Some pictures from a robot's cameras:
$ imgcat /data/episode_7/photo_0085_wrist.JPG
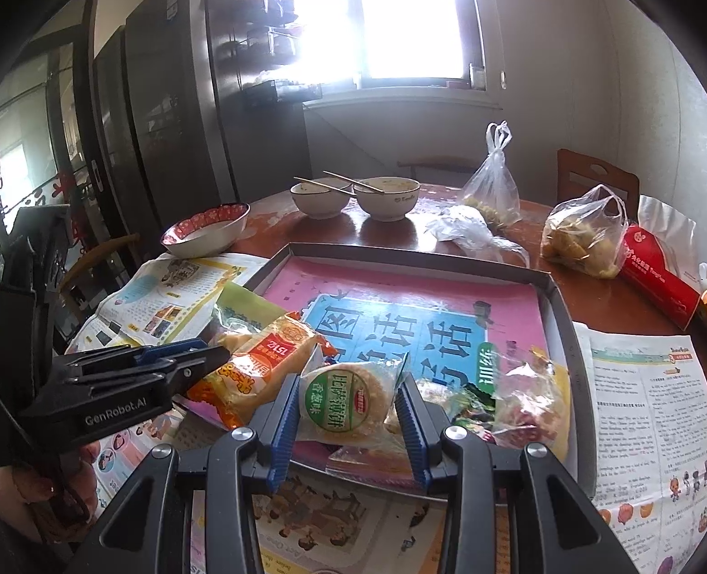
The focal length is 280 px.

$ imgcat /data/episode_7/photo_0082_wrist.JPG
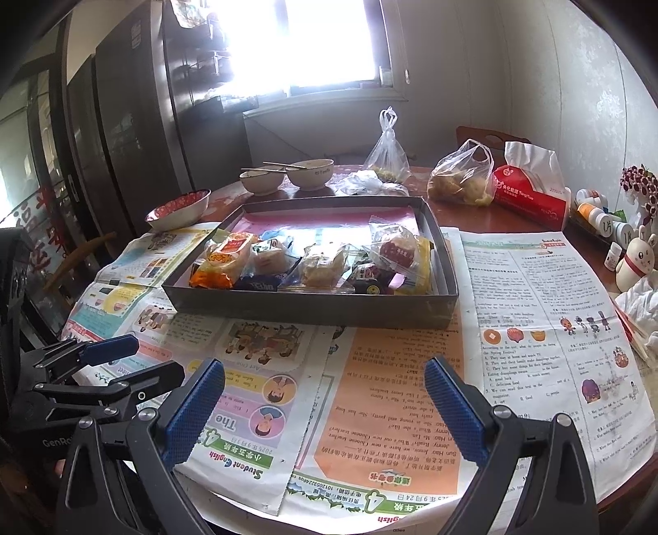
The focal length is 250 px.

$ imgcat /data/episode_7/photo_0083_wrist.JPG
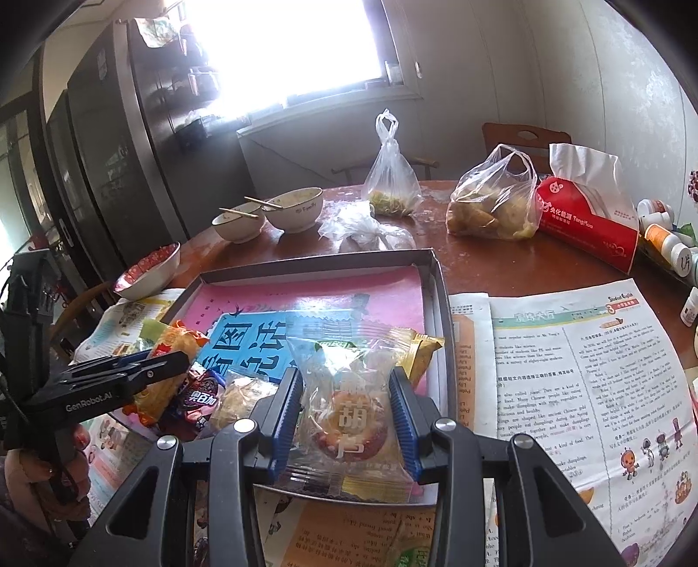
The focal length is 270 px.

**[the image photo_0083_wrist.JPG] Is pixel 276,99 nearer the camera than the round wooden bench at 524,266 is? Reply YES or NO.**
NO

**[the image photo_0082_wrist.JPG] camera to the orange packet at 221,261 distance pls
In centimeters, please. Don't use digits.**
Twenty-four centimetres

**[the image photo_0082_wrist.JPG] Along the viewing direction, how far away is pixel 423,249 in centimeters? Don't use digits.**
Twenty-three centimetres

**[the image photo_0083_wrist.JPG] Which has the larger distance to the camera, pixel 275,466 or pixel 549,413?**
Pixel 549,413

